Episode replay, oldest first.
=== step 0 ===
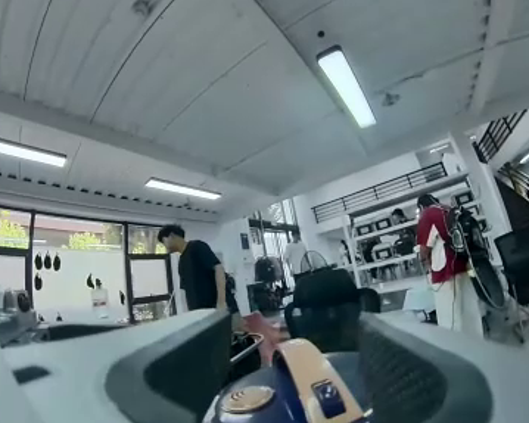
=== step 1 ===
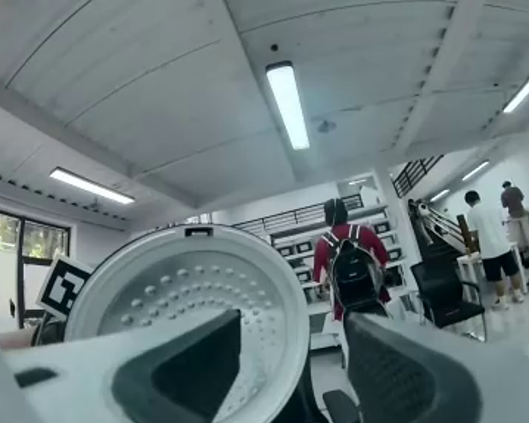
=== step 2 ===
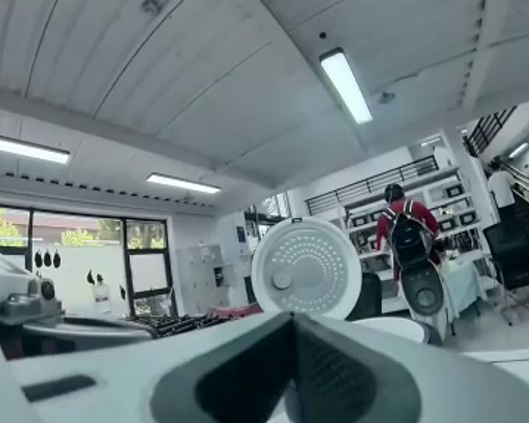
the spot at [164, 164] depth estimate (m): 3.08
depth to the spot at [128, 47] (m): 1.36
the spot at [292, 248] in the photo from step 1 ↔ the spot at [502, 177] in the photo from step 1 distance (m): 4.73
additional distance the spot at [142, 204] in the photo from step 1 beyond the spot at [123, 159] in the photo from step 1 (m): 1.34
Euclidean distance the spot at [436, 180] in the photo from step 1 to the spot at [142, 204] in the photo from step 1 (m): 6.15
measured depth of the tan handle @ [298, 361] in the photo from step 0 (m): 0.20
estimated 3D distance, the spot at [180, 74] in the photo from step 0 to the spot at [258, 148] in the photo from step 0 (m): 1.46
